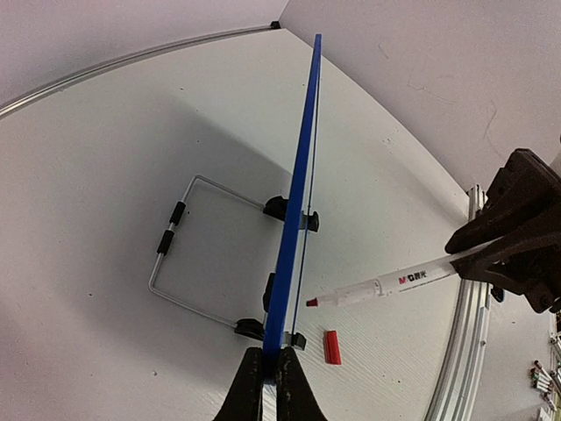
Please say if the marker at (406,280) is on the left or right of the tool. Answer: right
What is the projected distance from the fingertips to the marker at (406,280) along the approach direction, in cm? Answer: about 4 cm
